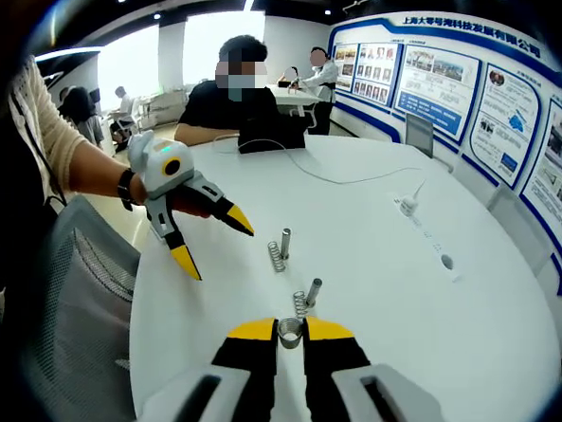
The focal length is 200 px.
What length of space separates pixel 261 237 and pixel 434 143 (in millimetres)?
2361

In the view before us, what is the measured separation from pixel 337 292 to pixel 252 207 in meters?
0.236

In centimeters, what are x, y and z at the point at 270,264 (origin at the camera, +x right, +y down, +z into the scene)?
(-1.7, 8.2, 30.1)

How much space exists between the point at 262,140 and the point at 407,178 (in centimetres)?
50.6

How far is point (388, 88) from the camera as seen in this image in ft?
7.123

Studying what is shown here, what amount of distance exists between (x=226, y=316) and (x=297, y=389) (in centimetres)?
13.1

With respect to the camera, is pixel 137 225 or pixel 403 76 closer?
pixel 137 225

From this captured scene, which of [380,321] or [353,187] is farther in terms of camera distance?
[353,187]

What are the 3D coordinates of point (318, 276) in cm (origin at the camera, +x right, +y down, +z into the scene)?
(5.7, 9.9, 28.7)

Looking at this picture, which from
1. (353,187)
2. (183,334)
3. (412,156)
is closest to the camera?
(183,334)

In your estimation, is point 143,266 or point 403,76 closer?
point 143,266

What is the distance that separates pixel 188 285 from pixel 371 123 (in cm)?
327.6

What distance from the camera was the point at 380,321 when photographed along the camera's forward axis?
0.744ft

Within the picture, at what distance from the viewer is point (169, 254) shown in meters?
0.298

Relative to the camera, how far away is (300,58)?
3.422m

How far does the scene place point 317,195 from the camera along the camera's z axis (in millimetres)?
449

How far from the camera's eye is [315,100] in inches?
75.69

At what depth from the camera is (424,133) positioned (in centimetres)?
145.9

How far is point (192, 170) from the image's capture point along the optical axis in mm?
260

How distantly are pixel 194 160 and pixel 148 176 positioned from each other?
0.404 metres

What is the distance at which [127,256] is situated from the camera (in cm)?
26.5

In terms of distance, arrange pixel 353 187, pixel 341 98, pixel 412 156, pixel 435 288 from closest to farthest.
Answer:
pixel 435 288, pixel 353 187, pixel 412 156, pixel 341 98

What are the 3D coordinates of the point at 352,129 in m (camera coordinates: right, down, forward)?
(1.269, -1.504, 3.264)
